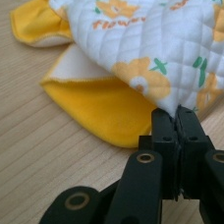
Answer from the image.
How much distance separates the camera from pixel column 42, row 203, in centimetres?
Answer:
11.9
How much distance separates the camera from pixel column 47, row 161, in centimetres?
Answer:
13.0
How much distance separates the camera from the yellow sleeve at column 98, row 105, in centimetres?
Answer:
12.4
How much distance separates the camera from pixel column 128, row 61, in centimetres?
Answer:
9.0
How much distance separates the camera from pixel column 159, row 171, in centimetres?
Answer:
6.2
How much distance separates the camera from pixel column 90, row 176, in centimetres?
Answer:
12.2
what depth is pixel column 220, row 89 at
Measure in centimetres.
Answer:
10.2
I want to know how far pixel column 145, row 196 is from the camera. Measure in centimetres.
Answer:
5.4
